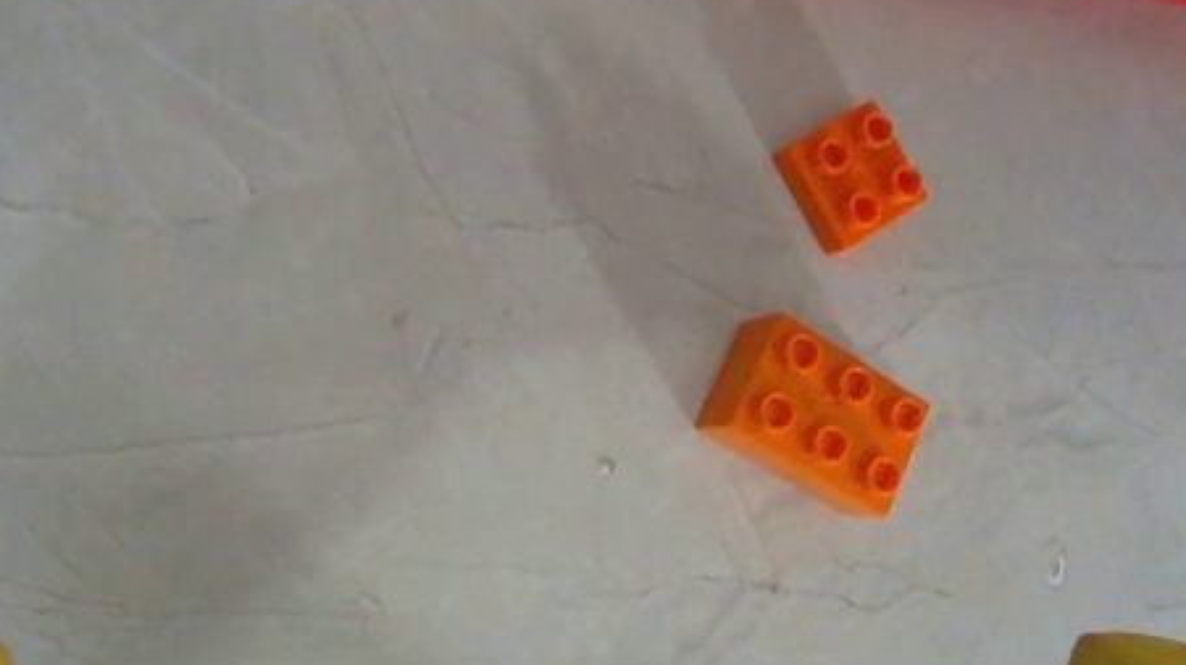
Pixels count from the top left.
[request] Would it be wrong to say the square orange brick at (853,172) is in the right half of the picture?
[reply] no
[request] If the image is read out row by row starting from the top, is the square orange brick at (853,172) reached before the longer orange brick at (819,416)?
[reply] yes
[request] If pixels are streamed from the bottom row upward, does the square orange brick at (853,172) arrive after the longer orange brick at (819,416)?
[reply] yes
